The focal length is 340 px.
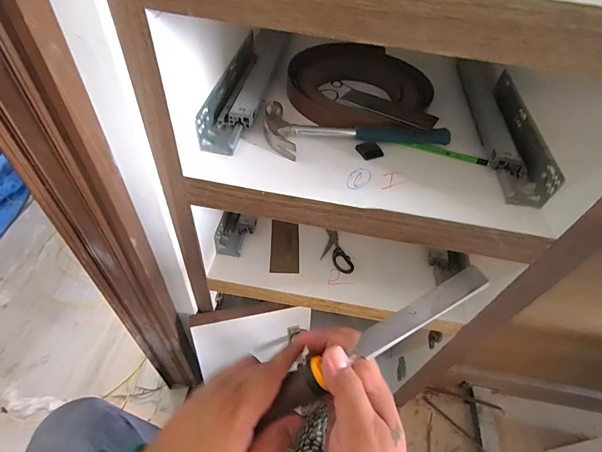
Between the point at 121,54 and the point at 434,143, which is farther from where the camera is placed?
the point at 434,143

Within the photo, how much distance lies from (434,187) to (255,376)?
0.30 metres

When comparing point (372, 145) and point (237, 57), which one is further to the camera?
point (237, 57)

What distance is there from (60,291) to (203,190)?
35.86 inches

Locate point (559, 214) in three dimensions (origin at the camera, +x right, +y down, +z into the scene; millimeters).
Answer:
(289, -13, 382)

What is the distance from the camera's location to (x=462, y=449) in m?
0.85

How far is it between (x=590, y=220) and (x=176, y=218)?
0.47m

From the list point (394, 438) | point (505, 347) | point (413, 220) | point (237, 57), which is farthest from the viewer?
point (505, 347)

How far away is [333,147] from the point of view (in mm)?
451

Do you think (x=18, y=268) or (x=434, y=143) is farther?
(x=18, y=268)

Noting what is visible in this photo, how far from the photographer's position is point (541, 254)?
39.7cm

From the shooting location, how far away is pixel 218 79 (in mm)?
452

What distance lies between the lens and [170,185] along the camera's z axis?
0.40 metres

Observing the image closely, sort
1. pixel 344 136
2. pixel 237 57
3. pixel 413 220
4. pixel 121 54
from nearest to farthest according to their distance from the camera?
pixel 121 54, pixel 413 220, pixel 344 136, pixel 237 57

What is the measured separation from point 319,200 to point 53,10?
0.930 ft

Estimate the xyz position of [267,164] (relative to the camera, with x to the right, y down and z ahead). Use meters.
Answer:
(-0.042, -0.075, 0.421)

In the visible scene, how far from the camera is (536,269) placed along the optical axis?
1.358 ft

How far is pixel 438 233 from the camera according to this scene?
39.9 cm

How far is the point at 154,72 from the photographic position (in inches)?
11.85

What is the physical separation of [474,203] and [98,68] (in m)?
0.41

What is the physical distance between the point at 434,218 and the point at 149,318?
1.675ft

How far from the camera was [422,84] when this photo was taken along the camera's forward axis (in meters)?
0.52

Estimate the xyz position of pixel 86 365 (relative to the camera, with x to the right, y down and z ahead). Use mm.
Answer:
(-588, 381, 935)
